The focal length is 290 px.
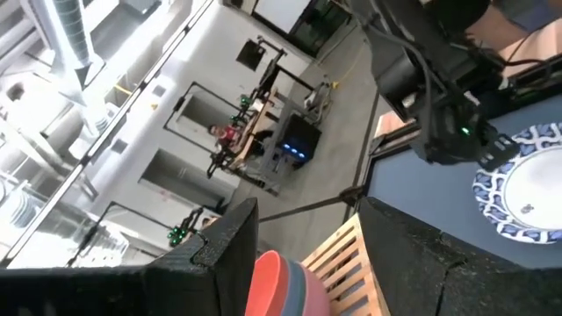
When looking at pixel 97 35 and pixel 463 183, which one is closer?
pixel 463 183

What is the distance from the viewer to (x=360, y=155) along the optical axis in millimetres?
2478

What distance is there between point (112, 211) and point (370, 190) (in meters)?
3.927

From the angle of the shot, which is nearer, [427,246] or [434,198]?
[427,246]

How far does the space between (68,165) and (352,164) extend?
3.124m

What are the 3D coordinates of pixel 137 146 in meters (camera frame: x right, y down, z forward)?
(-2.000, -0.194, 3.876)

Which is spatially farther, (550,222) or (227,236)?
(550,222)

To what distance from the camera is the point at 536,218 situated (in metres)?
0.404

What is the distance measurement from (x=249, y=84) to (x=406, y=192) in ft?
11.982

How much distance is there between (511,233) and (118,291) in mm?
538

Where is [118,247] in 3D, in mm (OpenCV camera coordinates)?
(-2168, 1140, 3697)

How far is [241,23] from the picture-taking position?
4.026 meters

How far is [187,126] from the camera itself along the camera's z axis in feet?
12.940

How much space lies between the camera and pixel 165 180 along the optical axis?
4017mm

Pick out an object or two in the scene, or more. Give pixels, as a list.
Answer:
- shelf (347, 259)

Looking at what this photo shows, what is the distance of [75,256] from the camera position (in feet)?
11.370

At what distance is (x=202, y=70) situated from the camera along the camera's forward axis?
3958 millimetres

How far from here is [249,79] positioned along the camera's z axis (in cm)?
406.0
